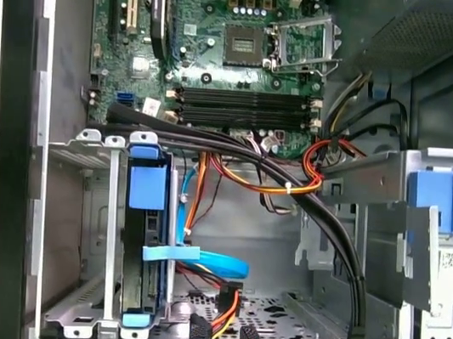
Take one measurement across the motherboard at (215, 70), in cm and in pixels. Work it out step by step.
Physical span ~ 24.7 cm
Endpoints: (91, 59), (323, 81)
Apparent span = sqrt((323 - 91)**2 + (81 - 59)**2) = 233 px
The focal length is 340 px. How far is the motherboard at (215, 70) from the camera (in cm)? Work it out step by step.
Depth = focal length * physical span / apparent span = 340 * 24.7 / 233 = 36.0 cm
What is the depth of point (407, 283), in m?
0.208
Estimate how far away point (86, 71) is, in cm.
34.1
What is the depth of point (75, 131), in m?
0.318
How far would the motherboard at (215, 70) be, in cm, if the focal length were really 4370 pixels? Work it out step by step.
Depth = focal length * physical span / apparent span = 4370 * 24.7 / 233 = 463.3 cm
